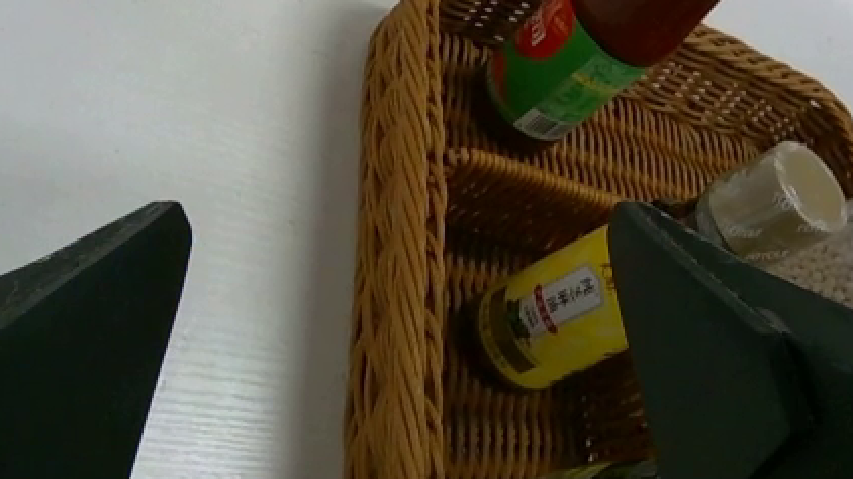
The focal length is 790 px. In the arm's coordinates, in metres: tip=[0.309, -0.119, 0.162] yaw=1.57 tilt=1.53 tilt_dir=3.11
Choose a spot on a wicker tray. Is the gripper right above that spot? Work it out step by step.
Wicker tray: pixel (467, 449)
Going straight down, the gripper lands at: (174, 424)
Gap right in the picture ≈ 0.109 m
Gap up in the picture ≈ 0.004 m
Picture right, in the arm's axes = (cos(yaw), sin(yaw)) = (cos(1.57), sin(1.57)) = (0.001, 1.000)
Picture up, in the arm's axes = (-sin(yaw), cos(yaw)) = (-1.000, 0.001)
Move = gap right · picture right + gap up · picture up = 0.109 · (0.001, 1.000) + 0.004 · (-1.000, 0.001) = (-0.004, 0.109) m
Target = tip + move = (0.309, -0.119) + (-0.004, 0.109) = (0.305, -0.010) m
Distance to move = √((-0.004)² + 0.109²) = 0.109 m
Lined up (within 0.02 m)? 0.109 ≥ 0.02, so no
